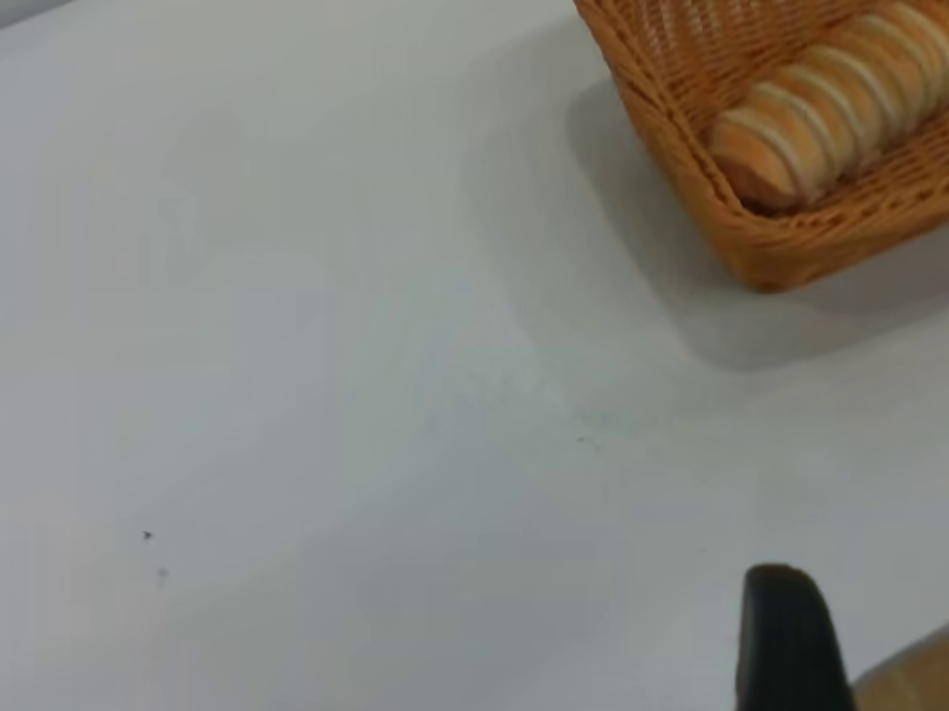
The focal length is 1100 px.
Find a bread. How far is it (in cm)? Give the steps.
Location: (818, 119)
Endpoints: (808, 49), (880, 150)
Apparent size = √((880 − 808)² + (150 − 49)²) = 124 px
Real size ≈ 6.1 cm
Depth = focal length × real size ÷ apparent size = 1100 × 6.1 ÷ 124 = 54.1 cm
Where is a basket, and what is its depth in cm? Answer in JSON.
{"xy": [690, 24], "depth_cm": 57.6}
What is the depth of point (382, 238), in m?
0.561
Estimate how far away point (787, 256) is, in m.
0.457
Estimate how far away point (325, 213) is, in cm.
57.0
